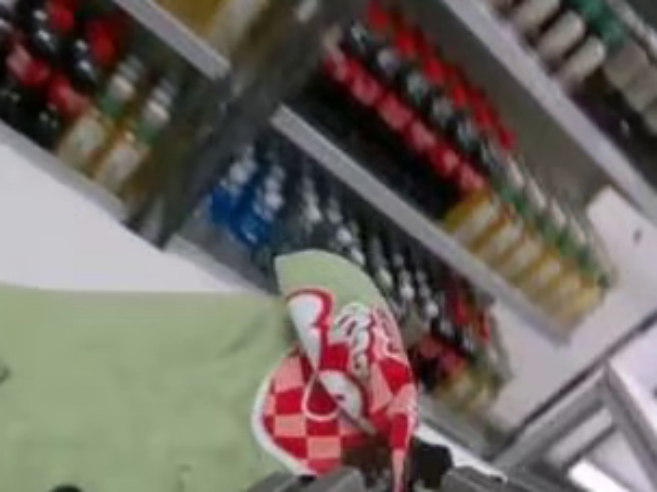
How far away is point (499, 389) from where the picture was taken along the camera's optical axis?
1.672 m

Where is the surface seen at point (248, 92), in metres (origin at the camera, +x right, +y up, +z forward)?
(-0.128, 0.246, 1.169)

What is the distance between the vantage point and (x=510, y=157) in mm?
1504

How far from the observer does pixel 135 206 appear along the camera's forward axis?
4.071 ft

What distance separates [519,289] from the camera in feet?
5.146

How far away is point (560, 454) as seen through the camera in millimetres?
2693

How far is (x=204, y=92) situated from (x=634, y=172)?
34.95 inches

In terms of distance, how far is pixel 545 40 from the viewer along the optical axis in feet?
4.423

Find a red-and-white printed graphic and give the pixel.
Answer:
(352,382)

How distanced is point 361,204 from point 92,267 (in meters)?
1.262

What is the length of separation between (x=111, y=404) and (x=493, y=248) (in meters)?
1.238

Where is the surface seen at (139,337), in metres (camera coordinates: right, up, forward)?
(-0.108, -0.053, 0.413)

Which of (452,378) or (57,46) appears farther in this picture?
(452,378)

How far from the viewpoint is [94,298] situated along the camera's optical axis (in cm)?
41.0

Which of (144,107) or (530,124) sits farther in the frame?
(530,124)

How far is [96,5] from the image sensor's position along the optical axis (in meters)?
1.320

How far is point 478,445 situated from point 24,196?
4.629 feet

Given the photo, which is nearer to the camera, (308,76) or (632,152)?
(308,76)
